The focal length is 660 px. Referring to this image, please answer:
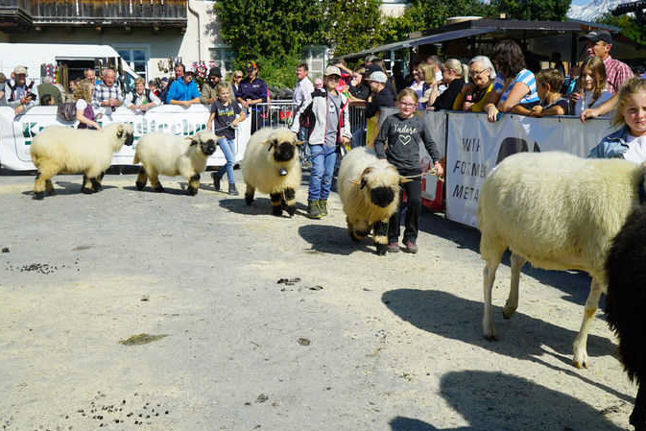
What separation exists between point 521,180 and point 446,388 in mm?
1665

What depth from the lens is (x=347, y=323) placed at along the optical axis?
550 cm

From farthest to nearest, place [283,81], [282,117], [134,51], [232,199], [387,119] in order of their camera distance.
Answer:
[134,51] > [283,81] > [282,117] > [232,199] > [387,119]

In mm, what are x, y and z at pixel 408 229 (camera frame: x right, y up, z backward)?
(1065, -179, -8154)

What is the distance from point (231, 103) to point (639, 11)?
654 inches

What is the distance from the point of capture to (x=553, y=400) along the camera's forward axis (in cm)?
415

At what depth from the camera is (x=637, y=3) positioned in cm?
2102

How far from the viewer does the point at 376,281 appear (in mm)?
6836

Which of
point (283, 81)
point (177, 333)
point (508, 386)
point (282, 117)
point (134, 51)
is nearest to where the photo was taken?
point (508, 386)

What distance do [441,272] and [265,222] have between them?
3.48 metres

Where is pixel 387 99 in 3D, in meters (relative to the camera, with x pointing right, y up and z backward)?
(1.07, 1.93, -10.82)

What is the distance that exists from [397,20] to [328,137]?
29106 millimetres

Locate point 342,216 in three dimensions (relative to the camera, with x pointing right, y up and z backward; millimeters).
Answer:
(307, -15, -10475)

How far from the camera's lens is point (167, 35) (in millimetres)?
36068

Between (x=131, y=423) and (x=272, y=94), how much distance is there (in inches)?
734

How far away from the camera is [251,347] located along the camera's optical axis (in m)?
4.93

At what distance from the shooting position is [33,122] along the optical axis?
49.1ft

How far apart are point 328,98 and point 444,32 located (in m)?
8.45

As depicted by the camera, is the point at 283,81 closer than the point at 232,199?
No

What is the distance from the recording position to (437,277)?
7014 millimetres

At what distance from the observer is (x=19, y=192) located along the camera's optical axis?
1258 cm

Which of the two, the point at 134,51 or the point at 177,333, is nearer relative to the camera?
the point at 177,333

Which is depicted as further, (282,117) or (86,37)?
(86,37)
